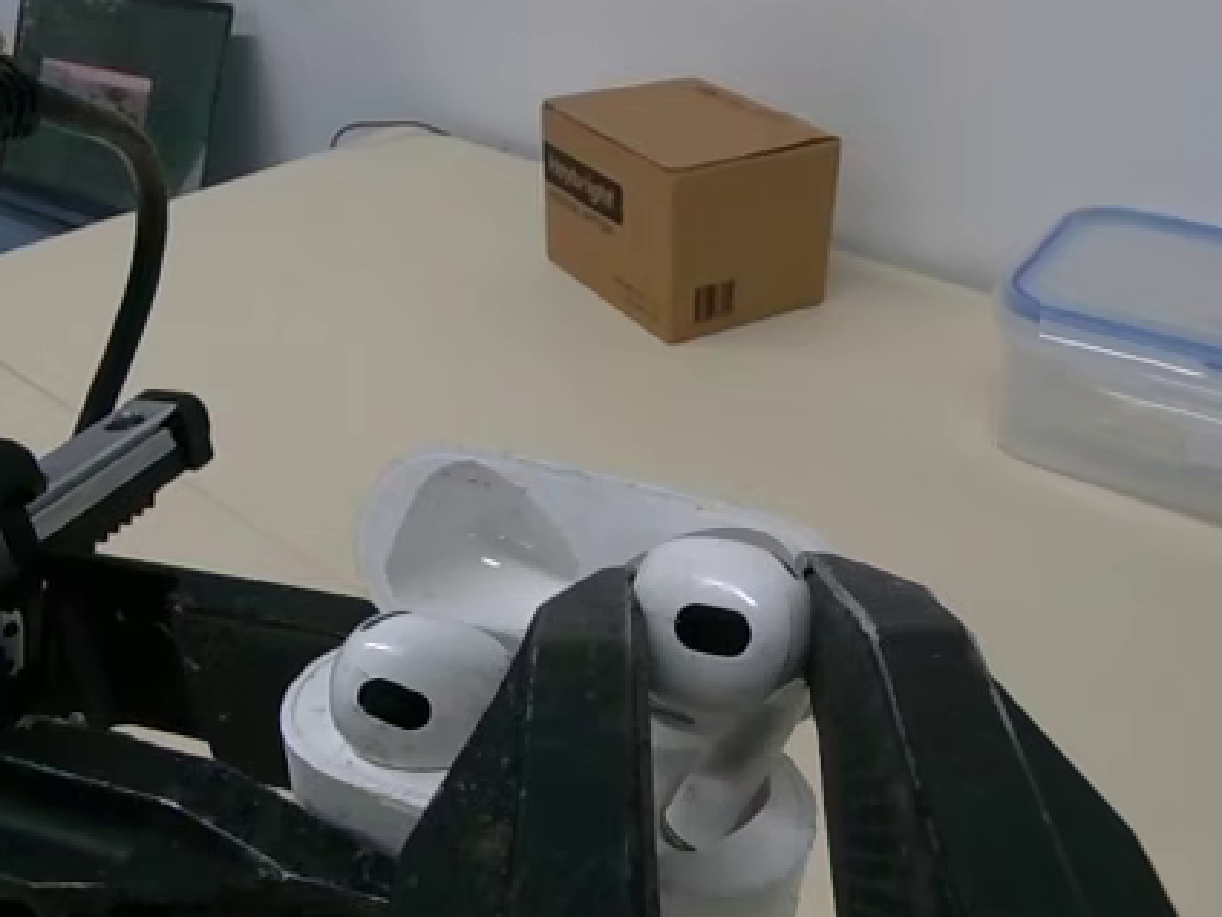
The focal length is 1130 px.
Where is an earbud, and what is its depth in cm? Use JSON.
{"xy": [416, 681], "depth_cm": 10.1}
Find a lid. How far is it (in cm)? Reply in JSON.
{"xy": [687, 122], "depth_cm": 59.3}
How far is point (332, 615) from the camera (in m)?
0.133
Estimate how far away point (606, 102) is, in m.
0.621
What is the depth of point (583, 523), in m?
0.105
